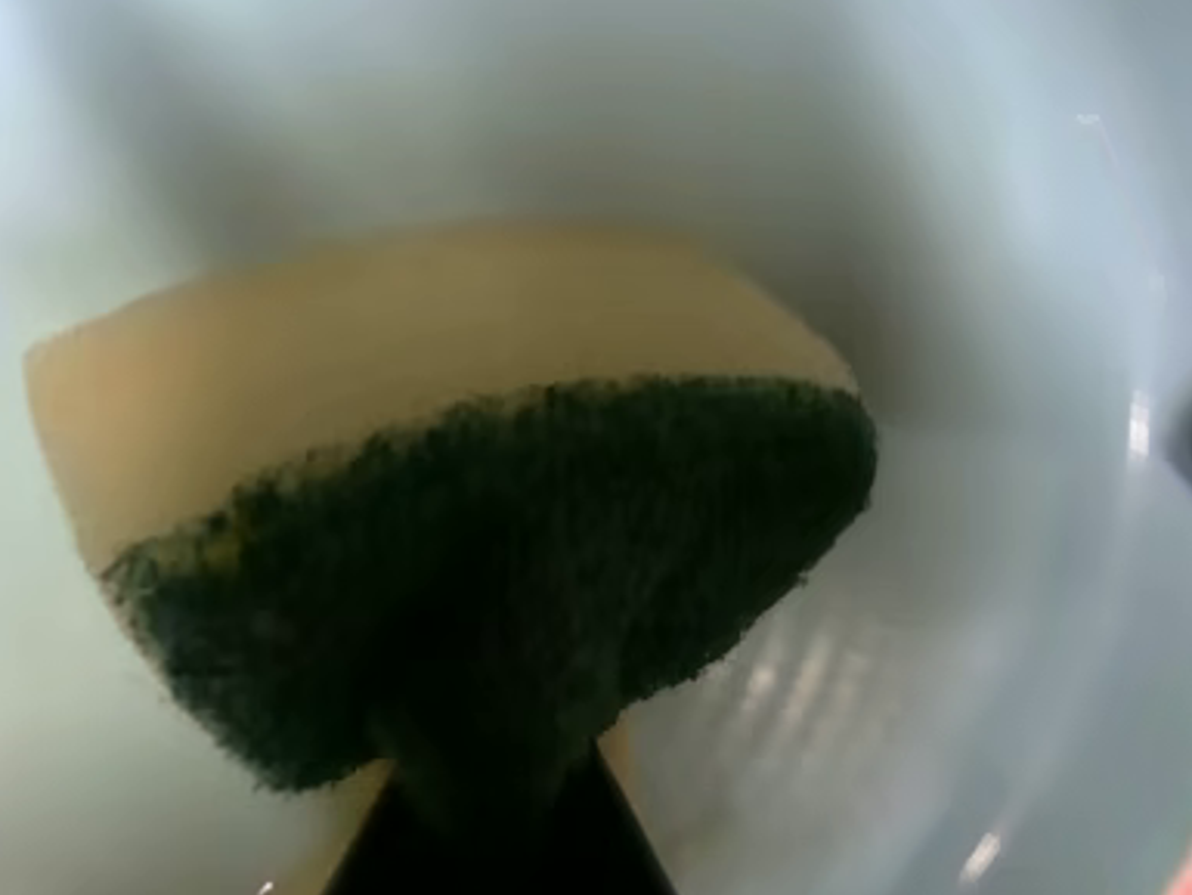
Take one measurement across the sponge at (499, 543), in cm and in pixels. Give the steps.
Actual size ≈ 4.8 cm
Endpoints: (371, 243), (587, 747)
Size in pixels = √((587 - 371)² + (747 - 243)²) = 548 px
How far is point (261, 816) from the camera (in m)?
0.10
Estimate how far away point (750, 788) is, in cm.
11.9
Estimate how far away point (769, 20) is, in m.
0.09
